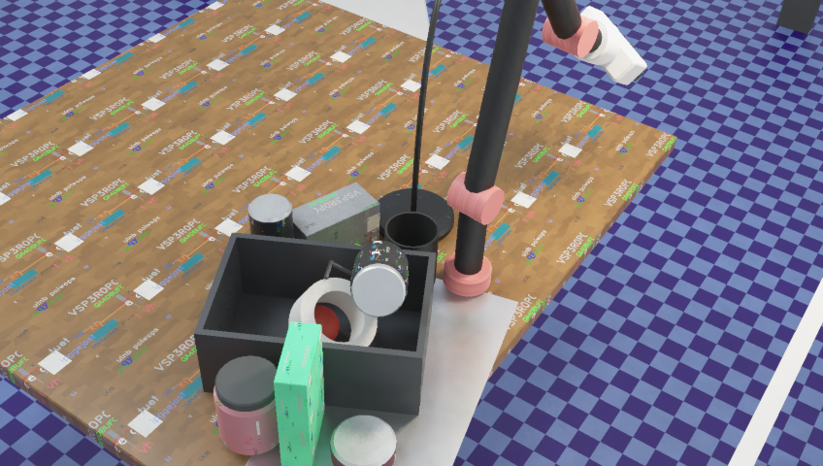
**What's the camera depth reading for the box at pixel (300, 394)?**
about 1.11 m

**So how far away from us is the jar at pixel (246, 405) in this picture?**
about 1.15 m

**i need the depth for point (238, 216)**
about 1.57 m

